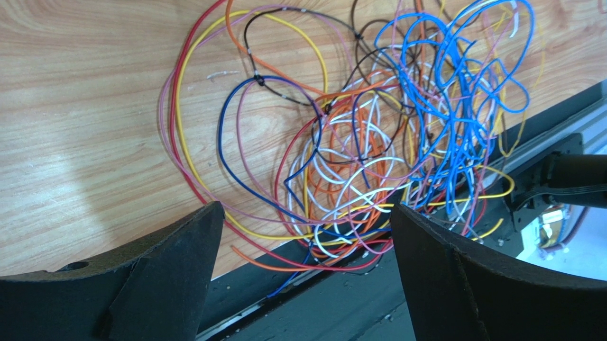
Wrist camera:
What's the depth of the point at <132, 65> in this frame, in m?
0.160 meters.
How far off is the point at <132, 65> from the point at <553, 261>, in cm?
54.7 centimeters.
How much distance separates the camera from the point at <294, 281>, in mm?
222 millimeters.
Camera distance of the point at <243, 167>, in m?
0.195 meters.
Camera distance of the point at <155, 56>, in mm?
166 millimeters.
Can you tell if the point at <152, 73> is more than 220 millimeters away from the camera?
No.
